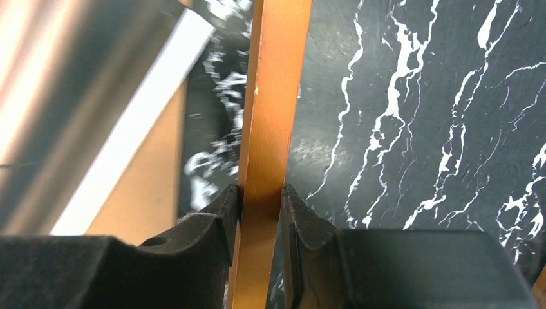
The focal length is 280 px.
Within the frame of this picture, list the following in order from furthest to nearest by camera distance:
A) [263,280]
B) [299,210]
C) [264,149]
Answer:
[263,280] → [264,149] → [299,210]

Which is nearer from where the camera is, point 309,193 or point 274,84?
point 274,84

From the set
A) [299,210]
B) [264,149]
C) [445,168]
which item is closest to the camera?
[299,210]

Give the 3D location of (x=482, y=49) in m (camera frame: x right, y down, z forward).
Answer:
(0.151, -0.077, 0.199)

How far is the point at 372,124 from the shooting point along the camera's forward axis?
8.31 inches

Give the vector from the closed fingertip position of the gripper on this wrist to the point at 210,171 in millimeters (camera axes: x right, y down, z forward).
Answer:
(-40, -7, 63)

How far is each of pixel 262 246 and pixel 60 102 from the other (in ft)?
0.528

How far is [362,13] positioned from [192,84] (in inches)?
4.82

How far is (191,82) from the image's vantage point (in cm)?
18.8

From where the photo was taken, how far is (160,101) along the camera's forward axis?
0.611ft

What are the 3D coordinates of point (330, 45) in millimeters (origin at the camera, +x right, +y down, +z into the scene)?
(39, -76, 188)

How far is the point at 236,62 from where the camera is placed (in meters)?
0.186

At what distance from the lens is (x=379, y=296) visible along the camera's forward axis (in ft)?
0.096

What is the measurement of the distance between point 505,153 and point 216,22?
251mm

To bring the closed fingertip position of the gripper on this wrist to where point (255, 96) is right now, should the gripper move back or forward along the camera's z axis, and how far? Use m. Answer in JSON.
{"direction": "back", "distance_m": 0.034}

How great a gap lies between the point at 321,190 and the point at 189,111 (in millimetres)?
118

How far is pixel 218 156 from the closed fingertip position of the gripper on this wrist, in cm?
7.0

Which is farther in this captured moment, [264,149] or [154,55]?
[154,55]

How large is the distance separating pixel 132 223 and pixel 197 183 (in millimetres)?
60

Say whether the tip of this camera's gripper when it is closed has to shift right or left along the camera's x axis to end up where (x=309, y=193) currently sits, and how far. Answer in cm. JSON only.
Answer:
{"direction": "right", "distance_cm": 3.7}

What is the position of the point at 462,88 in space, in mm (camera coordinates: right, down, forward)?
(142, -52, 208)

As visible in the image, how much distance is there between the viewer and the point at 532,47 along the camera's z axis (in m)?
0.202

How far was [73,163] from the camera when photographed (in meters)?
0.196

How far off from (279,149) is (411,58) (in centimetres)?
13.6

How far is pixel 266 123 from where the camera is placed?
12.1cm

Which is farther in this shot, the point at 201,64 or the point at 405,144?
the point at 405,144

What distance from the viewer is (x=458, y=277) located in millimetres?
30
